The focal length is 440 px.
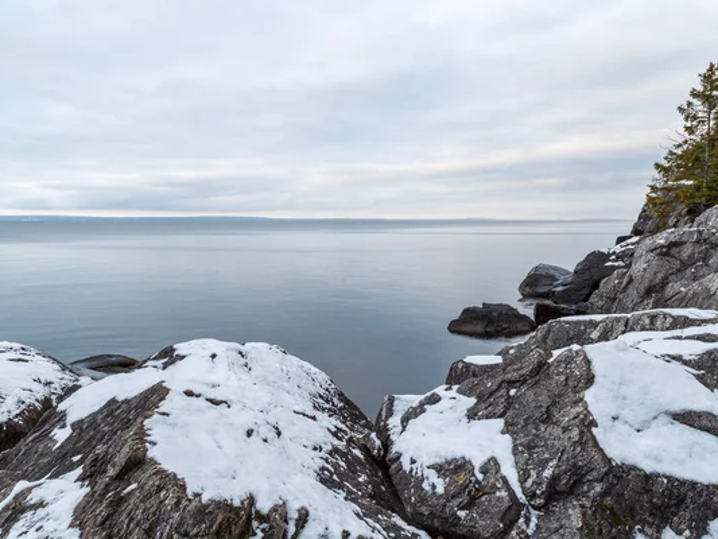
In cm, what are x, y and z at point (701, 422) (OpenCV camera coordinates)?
(572, 256, 727)

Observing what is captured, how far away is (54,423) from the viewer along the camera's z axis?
30.7 ft

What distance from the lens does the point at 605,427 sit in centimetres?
721

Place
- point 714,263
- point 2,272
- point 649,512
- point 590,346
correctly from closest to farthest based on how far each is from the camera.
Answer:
point 649,512, point 590,346, point 714,263, point 2,272

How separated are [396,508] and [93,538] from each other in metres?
4.62

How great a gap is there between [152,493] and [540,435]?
20.0 feet

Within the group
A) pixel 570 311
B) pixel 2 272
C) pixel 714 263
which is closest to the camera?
pixel 714 263

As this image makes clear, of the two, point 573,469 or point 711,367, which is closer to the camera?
point 573,469

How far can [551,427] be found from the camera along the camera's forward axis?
7.51 meters

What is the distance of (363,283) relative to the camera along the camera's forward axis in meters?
56.8

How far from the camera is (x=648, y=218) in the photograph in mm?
52121

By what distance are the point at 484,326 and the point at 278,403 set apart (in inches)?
963

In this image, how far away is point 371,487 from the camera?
803 centimetres

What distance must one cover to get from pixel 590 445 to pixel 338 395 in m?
6.70

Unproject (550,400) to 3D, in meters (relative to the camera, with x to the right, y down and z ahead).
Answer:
(3.47, 2.38, 7.93)

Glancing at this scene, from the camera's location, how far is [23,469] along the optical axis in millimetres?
8281

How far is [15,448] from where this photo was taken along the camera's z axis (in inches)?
362

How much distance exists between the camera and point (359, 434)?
10.2 metres

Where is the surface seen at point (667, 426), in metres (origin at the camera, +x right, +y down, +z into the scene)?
(5.13, 2.61, 7.24)

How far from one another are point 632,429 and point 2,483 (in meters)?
10.6

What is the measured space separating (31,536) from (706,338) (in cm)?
1248

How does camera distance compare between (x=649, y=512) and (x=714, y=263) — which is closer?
(x=649, y=512)

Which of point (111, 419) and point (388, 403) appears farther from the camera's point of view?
point (388, 403)
